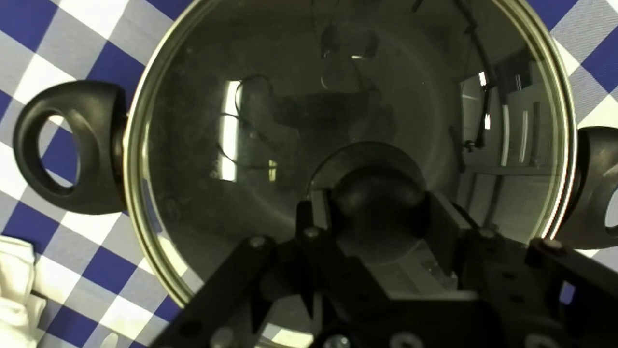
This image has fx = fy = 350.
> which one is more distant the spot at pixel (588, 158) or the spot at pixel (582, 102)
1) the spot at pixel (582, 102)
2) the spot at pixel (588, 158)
1
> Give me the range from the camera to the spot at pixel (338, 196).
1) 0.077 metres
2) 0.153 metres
2
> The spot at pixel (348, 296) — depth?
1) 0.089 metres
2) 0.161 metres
1
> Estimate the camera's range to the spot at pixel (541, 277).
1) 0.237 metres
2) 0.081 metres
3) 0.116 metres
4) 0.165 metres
3
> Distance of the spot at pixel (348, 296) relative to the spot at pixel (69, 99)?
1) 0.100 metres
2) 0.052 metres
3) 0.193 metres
3
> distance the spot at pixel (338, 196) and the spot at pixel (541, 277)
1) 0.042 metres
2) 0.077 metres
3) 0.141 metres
2
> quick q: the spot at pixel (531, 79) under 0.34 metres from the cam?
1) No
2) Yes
2
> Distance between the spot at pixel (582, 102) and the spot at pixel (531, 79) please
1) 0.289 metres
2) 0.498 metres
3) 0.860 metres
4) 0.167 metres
4
